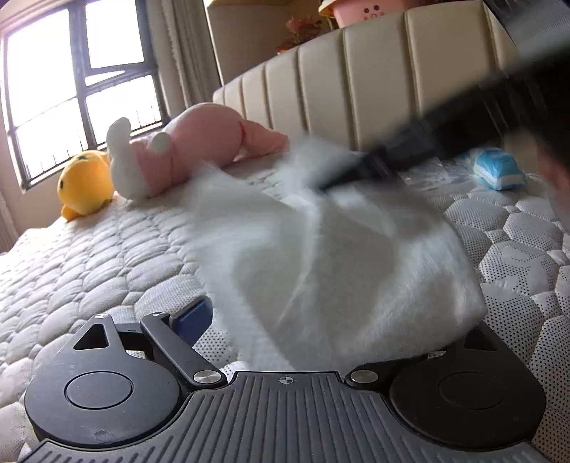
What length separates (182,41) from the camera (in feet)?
5.023

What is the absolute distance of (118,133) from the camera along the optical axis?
528 mm

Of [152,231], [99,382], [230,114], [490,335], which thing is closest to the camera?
[99,382]

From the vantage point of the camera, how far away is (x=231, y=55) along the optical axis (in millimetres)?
1178

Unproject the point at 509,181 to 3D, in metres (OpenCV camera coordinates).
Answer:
(0.281, -0.067, 0.240)

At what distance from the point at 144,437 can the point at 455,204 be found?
1.063 feet

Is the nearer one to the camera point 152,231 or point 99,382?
point 99,382

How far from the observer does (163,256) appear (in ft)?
0.990

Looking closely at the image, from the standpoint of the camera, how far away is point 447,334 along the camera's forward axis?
0.065 metres

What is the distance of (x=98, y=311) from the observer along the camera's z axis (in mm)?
217

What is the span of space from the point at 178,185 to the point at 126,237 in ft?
0.937

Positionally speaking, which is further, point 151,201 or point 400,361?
point 151,201

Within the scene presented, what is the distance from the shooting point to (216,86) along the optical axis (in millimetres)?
1781

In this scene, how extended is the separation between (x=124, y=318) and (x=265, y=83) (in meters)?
0.876

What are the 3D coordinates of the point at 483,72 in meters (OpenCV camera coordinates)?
(0.350, -0.288, 0.302)

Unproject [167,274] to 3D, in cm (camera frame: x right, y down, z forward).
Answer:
(-12.4, 4.2, 26.0)

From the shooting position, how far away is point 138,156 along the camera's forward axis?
552mm

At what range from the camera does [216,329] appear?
0.568 ft

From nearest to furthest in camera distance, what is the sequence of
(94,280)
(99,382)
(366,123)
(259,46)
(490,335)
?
(99,382) < (490,335) < (94,280) < (366,123) < (259,46)

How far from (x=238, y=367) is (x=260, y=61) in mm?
1535

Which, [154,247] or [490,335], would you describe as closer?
[490,335]

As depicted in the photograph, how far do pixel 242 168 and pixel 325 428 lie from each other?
656mm

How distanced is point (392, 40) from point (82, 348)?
65.0 cm
